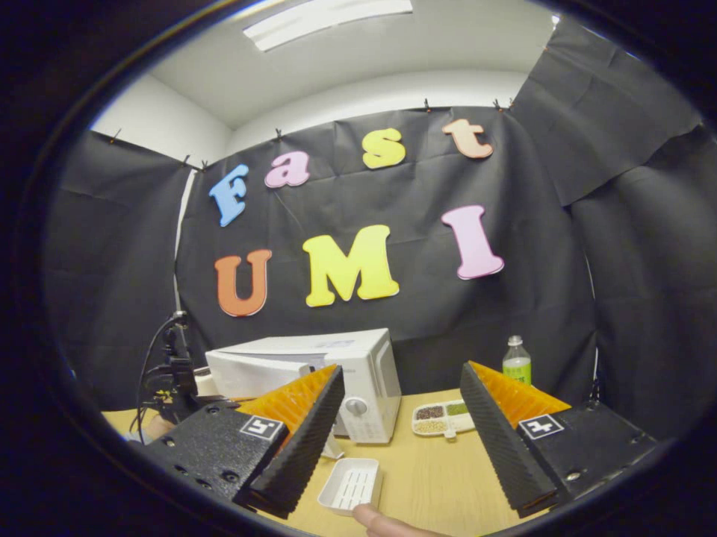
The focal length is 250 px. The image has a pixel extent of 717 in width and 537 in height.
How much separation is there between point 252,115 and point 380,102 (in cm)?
142.2

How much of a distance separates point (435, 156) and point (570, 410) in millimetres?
1035

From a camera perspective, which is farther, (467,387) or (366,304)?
(366,304)

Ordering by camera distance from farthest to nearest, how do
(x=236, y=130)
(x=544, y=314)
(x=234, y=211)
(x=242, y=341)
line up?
(x=236, y=130)
(x=234, y=211)
(x=242, y=341)
(x=544, y=314)

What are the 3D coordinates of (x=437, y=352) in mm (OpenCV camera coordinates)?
(257, 323, 720)

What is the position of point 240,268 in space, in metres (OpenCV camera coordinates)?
(-0.524, -0.004, 0.954)

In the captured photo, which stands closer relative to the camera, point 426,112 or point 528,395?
point 528,395

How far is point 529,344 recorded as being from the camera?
24.31 inches

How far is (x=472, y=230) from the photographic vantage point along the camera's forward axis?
2.466ft

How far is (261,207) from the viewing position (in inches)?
39.36

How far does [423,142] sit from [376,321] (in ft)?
2.90

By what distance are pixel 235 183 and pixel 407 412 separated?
1308 mm

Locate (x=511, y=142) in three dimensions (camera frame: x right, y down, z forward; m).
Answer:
(0.642, -0.649, 0.747)

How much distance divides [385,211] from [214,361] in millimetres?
805

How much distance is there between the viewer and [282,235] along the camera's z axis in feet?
3.18

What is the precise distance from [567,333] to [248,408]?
3.013 feet

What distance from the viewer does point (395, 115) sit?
951 mm

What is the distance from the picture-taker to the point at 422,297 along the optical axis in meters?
0.78

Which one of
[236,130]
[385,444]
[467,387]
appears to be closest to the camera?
[467,387]

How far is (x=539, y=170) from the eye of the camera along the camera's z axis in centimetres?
67.5

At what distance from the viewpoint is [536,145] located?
26.48 inches

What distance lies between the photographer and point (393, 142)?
927 millimetres
